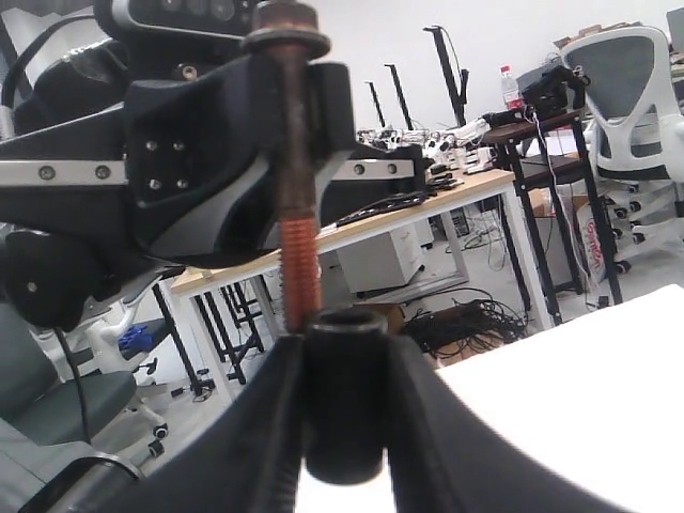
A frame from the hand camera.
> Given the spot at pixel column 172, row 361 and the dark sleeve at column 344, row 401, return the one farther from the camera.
The spot at pixel column 172, row 361.
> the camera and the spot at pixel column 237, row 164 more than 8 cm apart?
Yes.
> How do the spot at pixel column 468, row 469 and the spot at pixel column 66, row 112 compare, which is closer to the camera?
The spot at pixel column 468, row 469.
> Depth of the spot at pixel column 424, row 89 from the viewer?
435.4 cm.
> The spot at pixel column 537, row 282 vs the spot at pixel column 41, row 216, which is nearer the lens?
The spot at pixel column 41, row 216.
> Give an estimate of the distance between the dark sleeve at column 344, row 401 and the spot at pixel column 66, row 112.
21.1 cm.
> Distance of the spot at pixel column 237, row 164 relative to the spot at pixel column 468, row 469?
8.9 cm.
